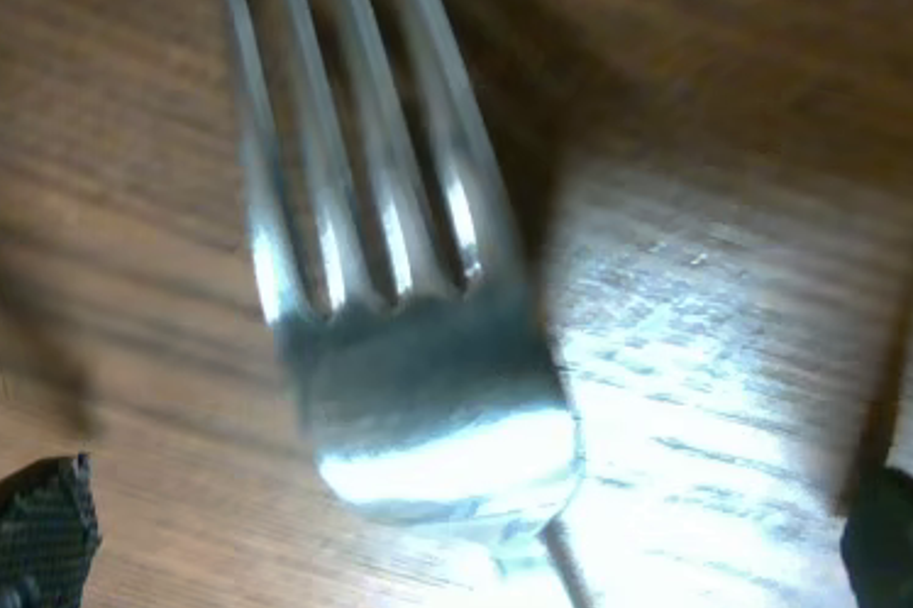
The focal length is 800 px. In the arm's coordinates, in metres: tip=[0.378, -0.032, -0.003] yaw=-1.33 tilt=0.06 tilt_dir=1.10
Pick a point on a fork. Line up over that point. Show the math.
Fork: pixel (428, 387)
Spot straight below the gripper: (462, 464)
Error right in the image ≈ -0.003 m
Error up in the image ≈ 0.018 m
Image right, in the arm's axes = (cos(yaw), sin(yaw)) = (cos(-1.33), sin(-1.33)) = (0.238, -0.971)
Image up, in the arm's axes = (-sin(yaw), cos(yaw)) = (0.971, 0.238)
Move = error right × image right + error up × image up = -0.003 × (0.238, -0.971) + 0.018 × (0.971, 0.238) = (0.017, 0.007) m
Target = tip + move = (0.378, -0.032) + (0.017, 0.007) = (0.395, -0.025) m
Length of the move = √(0.017² + 0.007²) = 0.018 m
Lined up before the move (within 0.02 m)? 0.018 < 0.02, so yes
